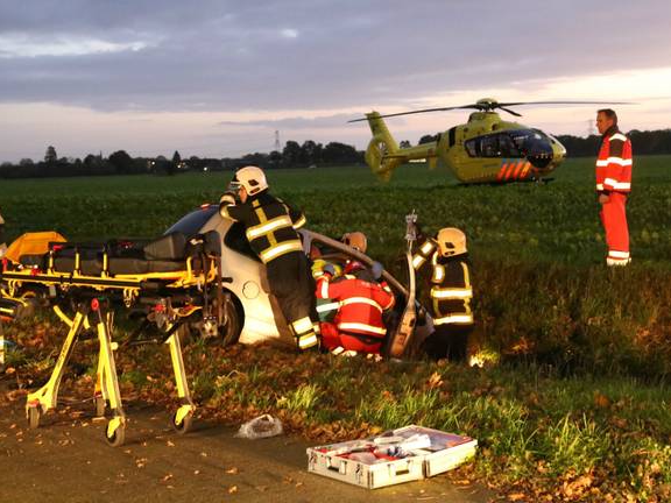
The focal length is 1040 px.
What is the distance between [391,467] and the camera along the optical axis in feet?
17.9

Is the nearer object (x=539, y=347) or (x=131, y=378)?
(x=131, y=378)

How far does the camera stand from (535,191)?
35.1 meters

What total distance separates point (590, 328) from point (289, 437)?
6229mm

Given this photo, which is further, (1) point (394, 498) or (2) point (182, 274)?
(2) point (182, 274)

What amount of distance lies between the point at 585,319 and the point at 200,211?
4659 millimetres

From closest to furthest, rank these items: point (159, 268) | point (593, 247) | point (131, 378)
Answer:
point (159, 268), point (131, 378), point (593, 247)

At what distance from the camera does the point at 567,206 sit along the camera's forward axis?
92.1 feet

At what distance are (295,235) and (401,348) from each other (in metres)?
1.79

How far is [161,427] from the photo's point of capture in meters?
7.00

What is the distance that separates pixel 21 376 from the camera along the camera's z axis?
29.6 ft

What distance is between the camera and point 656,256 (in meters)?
15.6

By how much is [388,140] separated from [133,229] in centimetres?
1691

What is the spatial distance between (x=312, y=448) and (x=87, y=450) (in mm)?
1586

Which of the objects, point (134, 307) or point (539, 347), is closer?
point (134, 307)

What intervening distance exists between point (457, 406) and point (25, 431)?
291 cm

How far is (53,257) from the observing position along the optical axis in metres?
7.01

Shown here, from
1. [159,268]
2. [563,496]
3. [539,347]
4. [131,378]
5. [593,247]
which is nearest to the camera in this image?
[563,496]

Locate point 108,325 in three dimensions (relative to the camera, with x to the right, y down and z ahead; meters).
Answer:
(-1.53, 0.50, 6.99)

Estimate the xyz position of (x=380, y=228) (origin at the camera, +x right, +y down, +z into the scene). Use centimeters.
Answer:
(105, -53, 2424)

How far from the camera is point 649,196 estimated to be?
3065 cm

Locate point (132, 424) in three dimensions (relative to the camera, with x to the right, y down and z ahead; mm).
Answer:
(-1390, 1183, 7098)

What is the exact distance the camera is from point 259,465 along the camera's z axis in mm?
5952
